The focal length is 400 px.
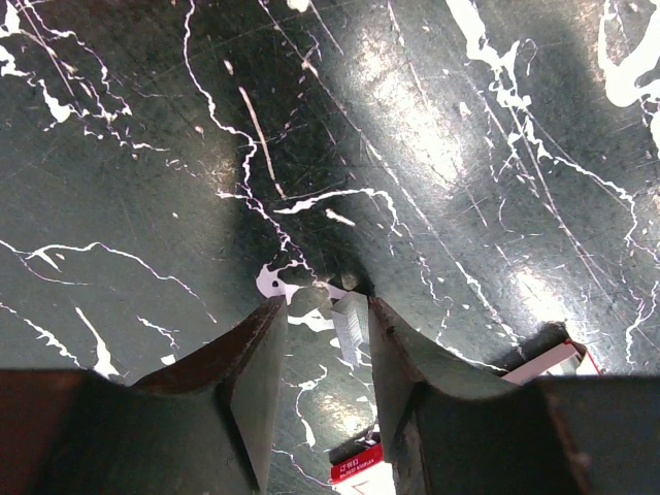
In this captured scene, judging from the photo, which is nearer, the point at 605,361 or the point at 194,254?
the point at 194,254

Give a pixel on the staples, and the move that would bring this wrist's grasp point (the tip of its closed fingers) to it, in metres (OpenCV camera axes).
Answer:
[351,326], offset (0.010, 0.010, 0.008)

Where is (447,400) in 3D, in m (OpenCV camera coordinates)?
(0.014, 0.019, 0.050)

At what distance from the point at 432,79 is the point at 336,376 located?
0.12 m

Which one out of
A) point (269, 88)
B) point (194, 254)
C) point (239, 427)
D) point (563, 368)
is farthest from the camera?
point (563, 368)

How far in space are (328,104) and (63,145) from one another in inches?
3.21

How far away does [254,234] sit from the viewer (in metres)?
0.14

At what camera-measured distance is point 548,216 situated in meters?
0.14

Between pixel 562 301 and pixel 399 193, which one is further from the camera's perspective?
pixel 562 301

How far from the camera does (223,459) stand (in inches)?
2.57

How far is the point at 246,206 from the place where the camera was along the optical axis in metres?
0.13

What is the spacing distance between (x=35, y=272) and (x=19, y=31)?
7.7cm

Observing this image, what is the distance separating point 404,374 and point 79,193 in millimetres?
116

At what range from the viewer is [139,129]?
4.73 inches

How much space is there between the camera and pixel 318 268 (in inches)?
5.73

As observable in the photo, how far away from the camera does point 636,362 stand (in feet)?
0.58

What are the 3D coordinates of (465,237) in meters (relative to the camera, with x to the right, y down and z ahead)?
(0.048, -0.005, 0.143)

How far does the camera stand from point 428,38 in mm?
113
